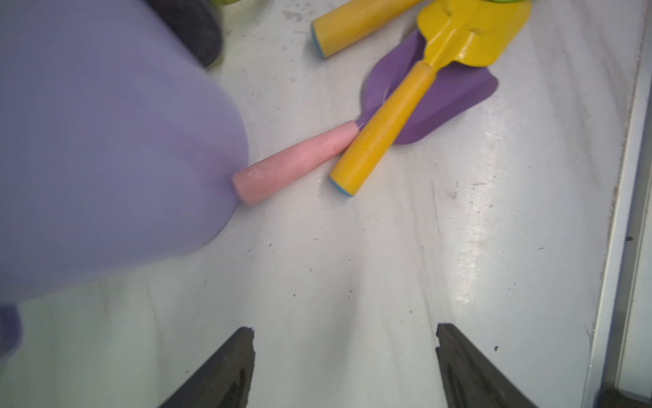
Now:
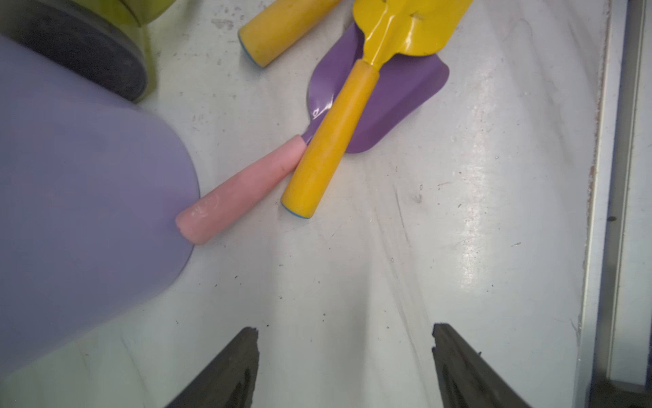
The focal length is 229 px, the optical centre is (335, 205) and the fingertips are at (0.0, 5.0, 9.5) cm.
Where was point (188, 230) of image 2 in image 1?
[243, 188]
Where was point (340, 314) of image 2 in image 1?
[365, 293]
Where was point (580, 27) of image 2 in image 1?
[613, 65]
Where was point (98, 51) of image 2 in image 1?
[188, 19]
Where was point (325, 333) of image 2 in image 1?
[348, 310]
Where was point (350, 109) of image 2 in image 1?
[406, 102]
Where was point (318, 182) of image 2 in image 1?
[367, 163]
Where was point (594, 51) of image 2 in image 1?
[625, 87]
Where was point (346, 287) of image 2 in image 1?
[375, 268]
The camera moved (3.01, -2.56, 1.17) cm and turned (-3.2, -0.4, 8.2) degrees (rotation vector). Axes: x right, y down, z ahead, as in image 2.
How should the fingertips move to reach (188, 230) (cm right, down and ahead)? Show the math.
Match in image 1: (243, 188)
Lens distortion: small
Corrected for the turn = (243, 188) rotated by (3.2, 0.4, -8.2) degrees = (242, 188)
Disparity in x = 242 - 188 = 54 px
Pixels from centre = 242 - 335 = -93 px
Depth = (focal length * move right - pixels from centre * move ahead) / disparity = (229 * 3.01 - (-93) * 1.17) / 54 = (689.29 - (-108.81)) / 54 = 798.1 / 54 = 14.8 cm
Right of the camera = (x - centre x) * depth / focal length = (188 - 335) * 14.8 / 229 = -9.5 cm
Down from the camera = (y - centre y) * depth / focal length = (230 - 205) * 14.8 / 229 = 1.6 cm
From the fingertips = (right, down, depth) - fingertips = (-9.5, 1.6, 14.8) - (0.0, 5.0, 9.5) = (-9.5, -3.4, 5.3) cm
Would the fingertips close on that exact spot? no
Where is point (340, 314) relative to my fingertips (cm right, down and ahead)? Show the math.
Match in image 1: (365, 293)
Lens distortion: small
Corrected for the turn = (365, 293) rotated by (3.2, 0.4, -8.2) degrees = (377, 274)
Disparity in y = 274 - 314 = -40 px
Pixels from centre = 274 - 205 = 69 px
Depth = (focal length * move down - pixels from centre * move ahead) / disparity = (229 * (-2.56) - 69 * 1.17) / (-40) = (-586.24 - 80.73) / (-40) = -666.97 / (-40) = 16.7 cm
Right of the camera ≈ 0.3 cm
Down from the camera ≈ 7.5 cm
From the fingertips = (right, down, depth) - fingertips = (0.3, 7.5, 16.7) - (0.0, 5.0, 9.5) = (0.3, 2.5, 7.2) cm
Would the fingertips close on that exact spot? no
